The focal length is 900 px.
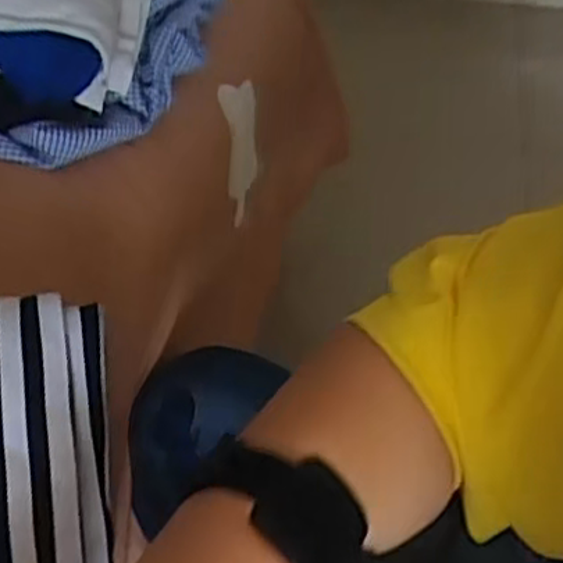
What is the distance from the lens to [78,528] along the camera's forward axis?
1.240ft

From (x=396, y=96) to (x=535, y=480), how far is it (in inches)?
48.21

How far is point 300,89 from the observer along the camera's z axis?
0.99 m

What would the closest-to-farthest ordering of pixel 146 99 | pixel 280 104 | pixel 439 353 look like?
pixel 439 353 → pixel 146 99 → pixel 280 104

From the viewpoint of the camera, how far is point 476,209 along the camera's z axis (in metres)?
1.68

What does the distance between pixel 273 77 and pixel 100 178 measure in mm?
449

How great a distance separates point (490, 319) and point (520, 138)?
133.0cm

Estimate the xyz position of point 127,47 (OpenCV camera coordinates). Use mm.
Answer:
(-96, -145, 552)

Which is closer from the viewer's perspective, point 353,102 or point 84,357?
point 84,357

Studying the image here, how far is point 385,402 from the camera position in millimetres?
347

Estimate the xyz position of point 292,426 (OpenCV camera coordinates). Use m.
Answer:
(0.004, 0.054, 0.343)

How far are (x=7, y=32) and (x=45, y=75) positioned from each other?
32 millimetres

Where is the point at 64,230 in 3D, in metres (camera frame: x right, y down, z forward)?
(-0.133, -0.031, 0.544)

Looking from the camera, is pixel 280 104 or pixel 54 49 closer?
pixel 54 49

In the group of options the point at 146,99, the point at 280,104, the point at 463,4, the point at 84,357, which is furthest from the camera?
the point at 463,4

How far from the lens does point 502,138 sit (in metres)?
1.60

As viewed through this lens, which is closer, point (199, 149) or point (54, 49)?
point (54, 49)

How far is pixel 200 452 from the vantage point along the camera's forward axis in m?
0.51

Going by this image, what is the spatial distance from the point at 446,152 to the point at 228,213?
98.1 cm

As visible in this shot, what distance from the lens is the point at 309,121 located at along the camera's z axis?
103.9 centimetres

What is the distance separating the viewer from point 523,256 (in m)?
0.35

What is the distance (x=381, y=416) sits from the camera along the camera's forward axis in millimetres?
345
